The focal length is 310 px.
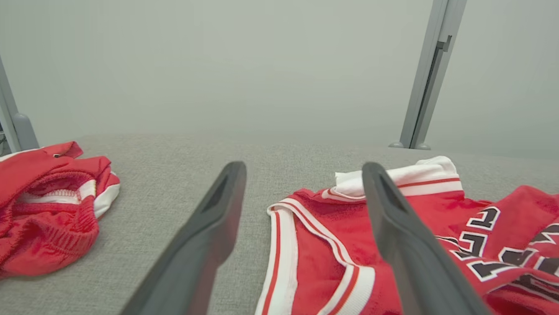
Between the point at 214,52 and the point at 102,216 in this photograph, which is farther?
the point at 214,52

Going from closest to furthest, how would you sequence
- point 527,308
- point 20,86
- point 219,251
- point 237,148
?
point 219,251
point 527,308
point 237,148
point 20,86

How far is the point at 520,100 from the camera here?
2.179 feet

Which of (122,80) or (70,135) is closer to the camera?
(122,80)

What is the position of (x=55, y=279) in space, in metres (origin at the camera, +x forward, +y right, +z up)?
(0.241, -0.168, -0.091)

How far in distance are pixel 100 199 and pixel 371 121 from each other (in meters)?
0.60

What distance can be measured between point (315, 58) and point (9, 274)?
0.61 m

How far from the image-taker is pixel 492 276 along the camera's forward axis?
0.17 meters

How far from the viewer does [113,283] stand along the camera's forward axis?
237mm

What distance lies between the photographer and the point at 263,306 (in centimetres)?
18.8

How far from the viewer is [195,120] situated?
800mm

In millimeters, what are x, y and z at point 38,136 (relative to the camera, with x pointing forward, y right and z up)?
(896, -668, 57)

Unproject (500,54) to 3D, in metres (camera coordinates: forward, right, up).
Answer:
(0.621, 0.495, 0.231)

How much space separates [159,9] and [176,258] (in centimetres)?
73.2

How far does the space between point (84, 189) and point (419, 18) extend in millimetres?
655

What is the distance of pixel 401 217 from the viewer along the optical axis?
0.253ft

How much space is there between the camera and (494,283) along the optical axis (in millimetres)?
170

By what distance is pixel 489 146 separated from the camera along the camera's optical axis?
28.88 inches

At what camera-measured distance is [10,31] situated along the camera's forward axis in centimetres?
73.9

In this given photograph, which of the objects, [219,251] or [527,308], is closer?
[219,251]

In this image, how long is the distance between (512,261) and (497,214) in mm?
45

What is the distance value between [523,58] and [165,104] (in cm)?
85.4

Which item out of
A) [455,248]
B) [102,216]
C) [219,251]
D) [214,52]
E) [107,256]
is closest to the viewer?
[219,251]
